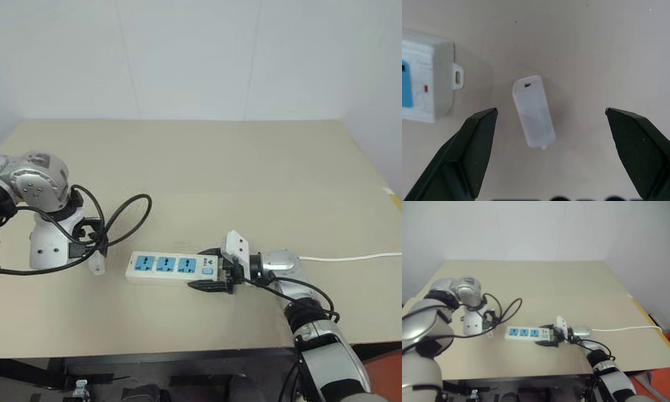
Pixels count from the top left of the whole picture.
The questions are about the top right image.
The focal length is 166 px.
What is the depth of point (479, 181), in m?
0.075
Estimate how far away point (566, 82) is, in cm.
13.8
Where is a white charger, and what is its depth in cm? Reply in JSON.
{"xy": [533, 111], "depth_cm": 11.7}
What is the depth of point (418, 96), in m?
0.105
